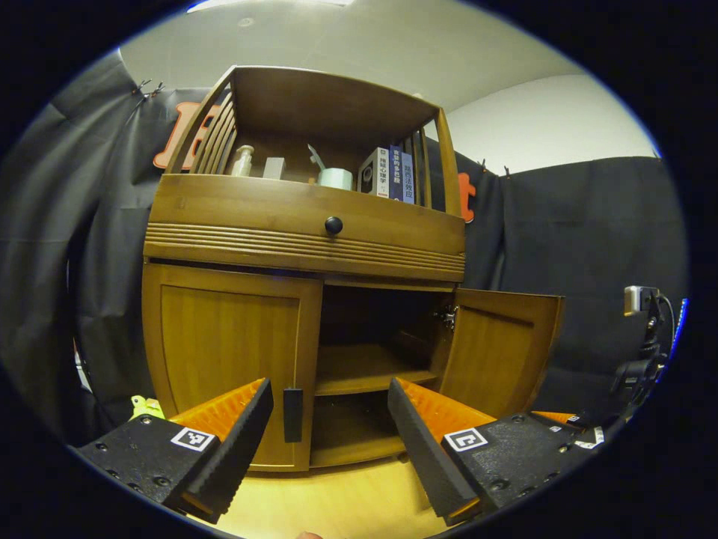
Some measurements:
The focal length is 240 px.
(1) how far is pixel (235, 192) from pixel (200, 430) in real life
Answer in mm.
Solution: It comes to 323 millimetres.
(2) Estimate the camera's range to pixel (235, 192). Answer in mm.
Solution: The depth is 291 millimetres.
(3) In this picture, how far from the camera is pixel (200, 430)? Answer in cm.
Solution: About 6.5 centimetres from the camera.
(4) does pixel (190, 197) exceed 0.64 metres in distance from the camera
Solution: No
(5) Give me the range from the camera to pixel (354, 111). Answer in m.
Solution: That's 0.549 metres.
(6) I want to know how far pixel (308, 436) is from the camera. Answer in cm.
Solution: About 35.0 centimetres.
